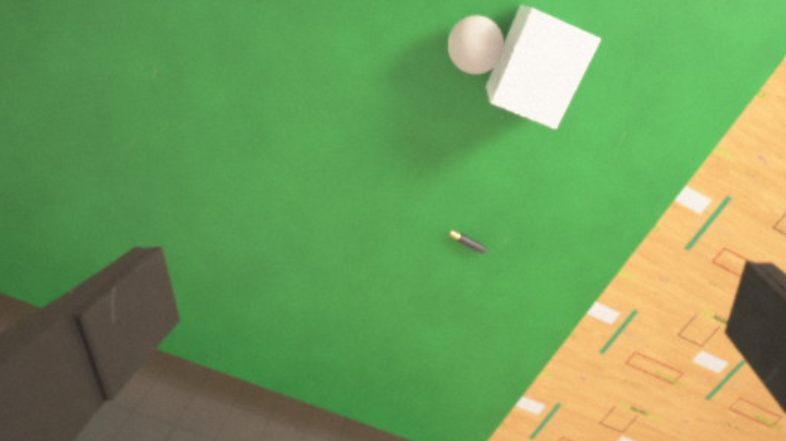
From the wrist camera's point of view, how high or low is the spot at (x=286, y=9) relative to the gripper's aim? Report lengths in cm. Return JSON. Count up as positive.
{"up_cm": 3.7}
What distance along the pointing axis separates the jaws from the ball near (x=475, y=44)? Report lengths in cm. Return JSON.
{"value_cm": 27.8}
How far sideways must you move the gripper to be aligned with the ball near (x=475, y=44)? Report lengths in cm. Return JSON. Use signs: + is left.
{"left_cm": -1.1}
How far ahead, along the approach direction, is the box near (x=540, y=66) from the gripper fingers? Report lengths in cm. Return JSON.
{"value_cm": 26.1}
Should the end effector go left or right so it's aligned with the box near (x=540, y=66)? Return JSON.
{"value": "right"}
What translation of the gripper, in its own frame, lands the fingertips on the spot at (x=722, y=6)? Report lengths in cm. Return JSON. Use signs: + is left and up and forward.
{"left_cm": -20.6, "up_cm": 3.9, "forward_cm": 32.3}
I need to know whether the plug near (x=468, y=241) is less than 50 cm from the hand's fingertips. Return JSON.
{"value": true}
